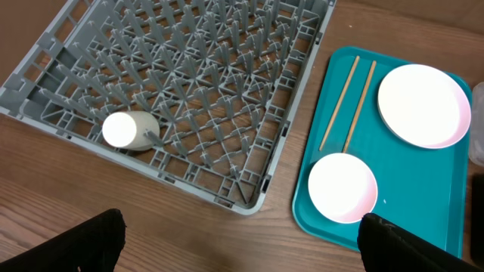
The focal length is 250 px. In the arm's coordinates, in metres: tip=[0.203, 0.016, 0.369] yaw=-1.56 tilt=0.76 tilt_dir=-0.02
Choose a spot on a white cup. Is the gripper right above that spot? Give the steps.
White cup: at (126, 125)
Going straight down, the gripper lands at: (235, 214)
Offset right in the image ≈ -0.177 m
Offset up in the image ≈ 0.137 m
Image right, in the arm's axes = (cos(yaw), sin(yaw)) = (cos(-1.56), sin(-1.56)) = (0.011, -1.000)
Image up, in the arm's axes = (-sin(yaw), cos(yaw)) = (1.000, 0.011)
Move = offset right · image right + offset up · image up = -0.177 · (0.011, -1.000) + 0.137 · (1.000, 0.011) = (0.135, 0.179) m
Target = tip + move = (0.203, 0.016) + (0.135, 0.179) = (0.338, 0.195) m
Distance to move = √(0.135² + 0.179²) = 0.224 m
Lined up (within 0.02 m)? 0.224 ≥ 0.02, so no
